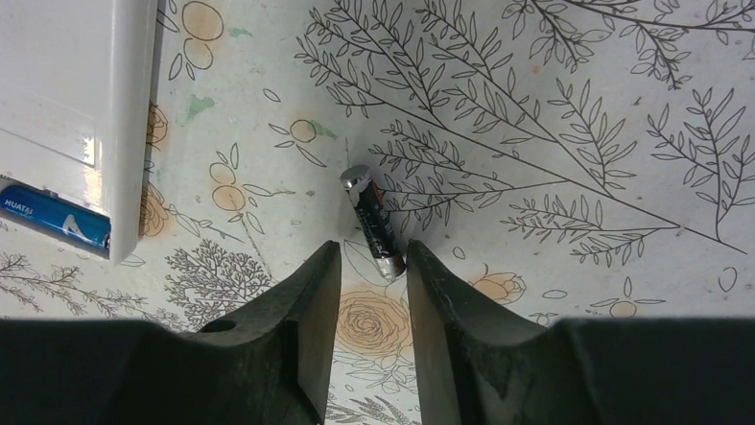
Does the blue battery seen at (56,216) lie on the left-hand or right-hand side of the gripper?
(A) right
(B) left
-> (B) left
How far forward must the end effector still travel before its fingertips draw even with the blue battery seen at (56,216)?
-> 13 mm
